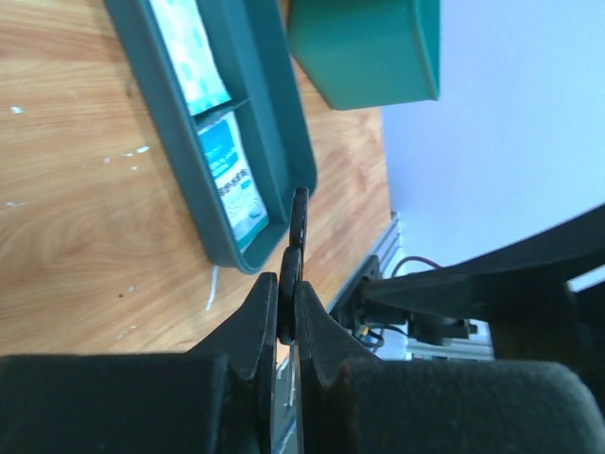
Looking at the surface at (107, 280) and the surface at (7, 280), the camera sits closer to the surface at (7, 280).
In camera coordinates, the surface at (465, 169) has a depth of 774 mm.
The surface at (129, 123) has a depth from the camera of 222 mm.
